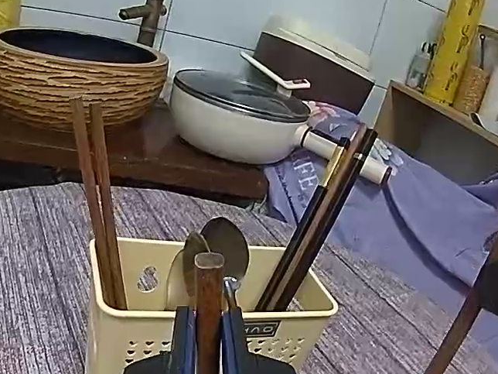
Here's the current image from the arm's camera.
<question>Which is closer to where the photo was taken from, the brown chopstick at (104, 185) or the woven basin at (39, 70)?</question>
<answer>The brown chopstick is closer.</answer>
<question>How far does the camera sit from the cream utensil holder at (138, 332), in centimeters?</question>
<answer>23.6 cm.</answer>
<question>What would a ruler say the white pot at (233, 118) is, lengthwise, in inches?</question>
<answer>It measures roughly 10.1 in.</answer>
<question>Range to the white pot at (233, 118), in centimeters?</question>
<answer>I'd say 83.7 cm.</answer>
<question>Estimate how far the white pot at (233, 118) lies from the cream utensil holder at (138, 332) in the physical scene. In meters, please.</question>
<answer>That's roughly 0.642 m.</answer>
